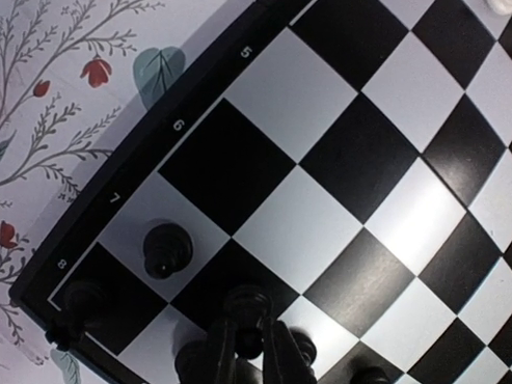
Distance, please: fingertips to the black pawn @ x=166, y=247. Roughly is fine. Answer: 35 millimetres
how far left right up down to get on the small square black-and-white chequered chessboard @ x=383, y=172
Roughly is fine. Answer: Right: 45 millimetres / up: 32 millimetres
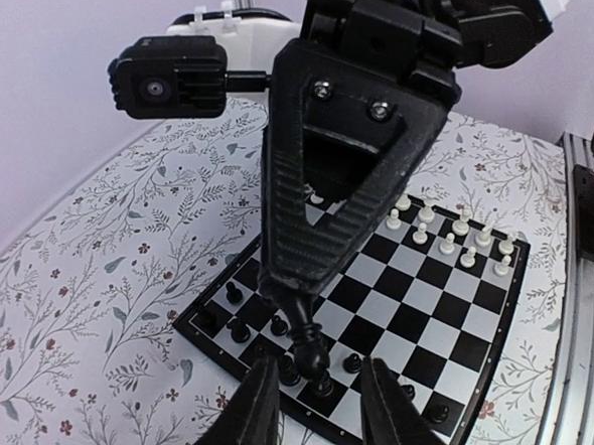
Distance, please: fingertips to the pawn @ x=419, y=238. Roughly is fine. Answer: 283 millimetres
